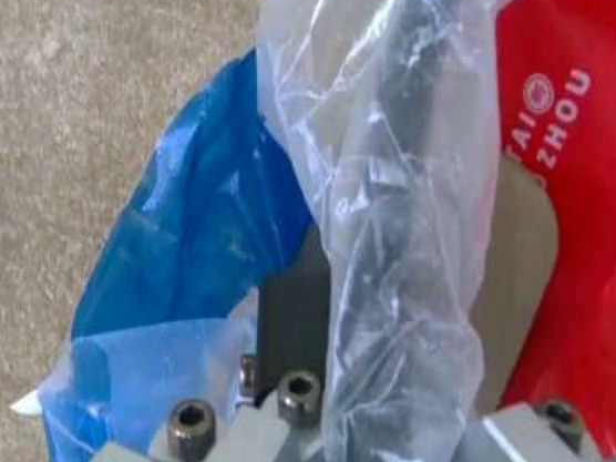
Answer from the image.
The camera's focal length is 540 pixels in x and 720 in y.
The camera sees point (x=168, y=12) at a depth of 39.8 centimetres.
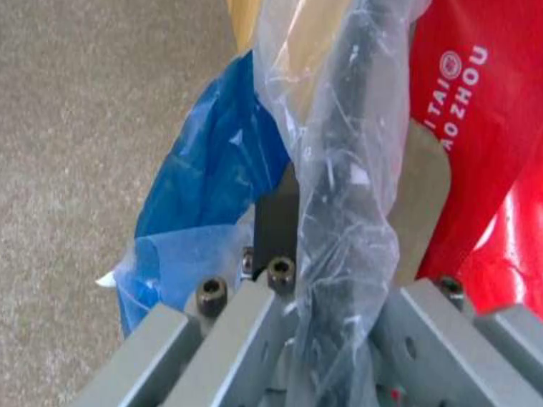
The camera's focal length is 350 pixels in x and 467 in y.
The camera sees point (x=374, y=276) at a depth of 9.4 centimetres.
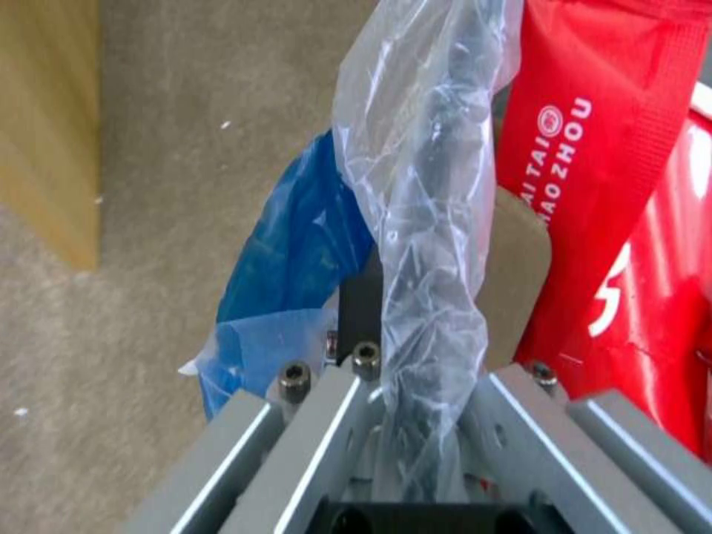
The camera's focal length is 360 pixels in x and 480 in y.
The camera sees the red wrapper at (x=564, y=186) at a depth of 12.1 centimetres.
